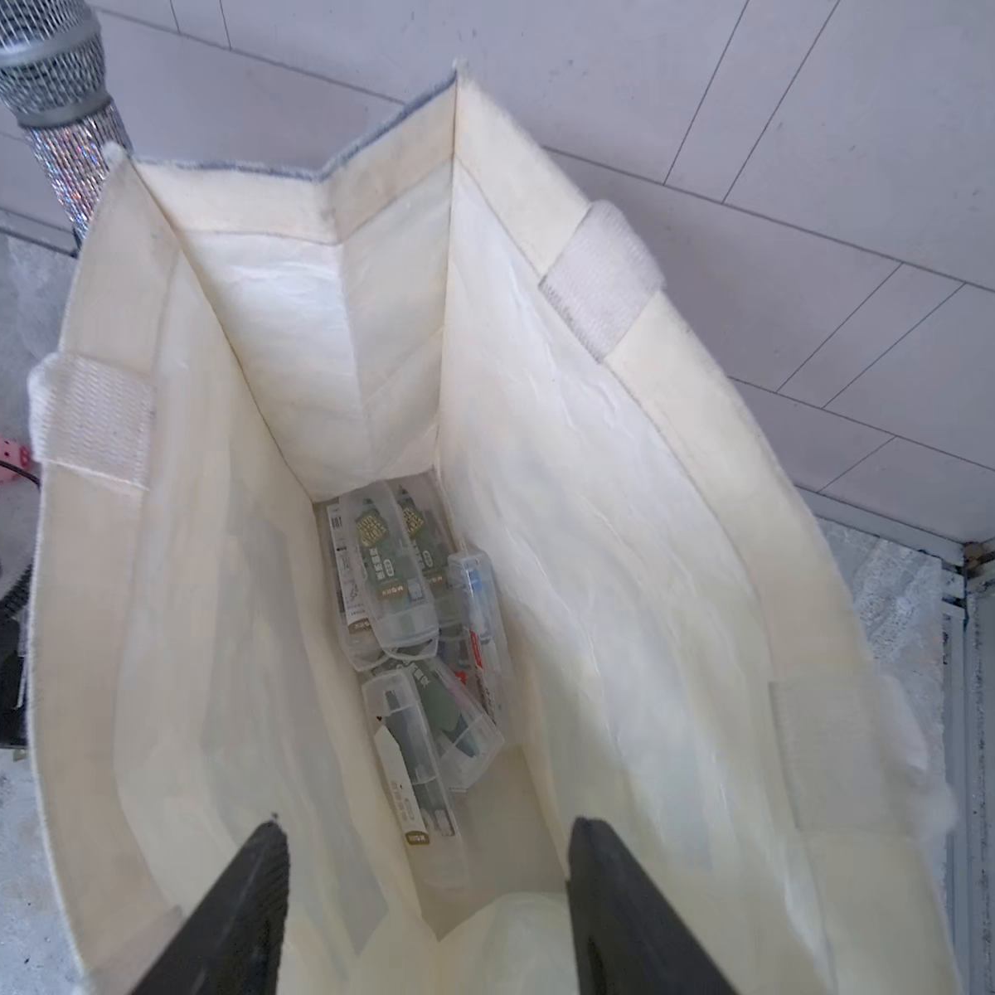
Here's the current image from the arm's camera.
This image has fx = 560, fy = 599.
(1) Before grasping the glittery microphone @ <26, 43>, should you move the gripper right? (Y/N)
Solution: N
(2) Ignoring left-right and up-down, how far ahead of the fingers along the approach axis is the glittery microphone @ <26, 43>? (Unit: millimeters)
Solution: Approximately 183 millimeters
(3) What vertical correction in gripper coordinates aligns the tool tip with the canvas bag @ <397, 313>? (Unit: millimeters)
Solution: 53 millimeters up
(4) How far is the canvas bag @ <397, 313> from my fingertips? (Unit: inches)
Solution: Approximately 9.3 inches
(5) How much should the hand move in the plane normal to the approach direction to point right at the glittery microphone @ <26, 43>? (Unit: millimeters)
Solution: 144 millimeters to the left / 143 millimeters up
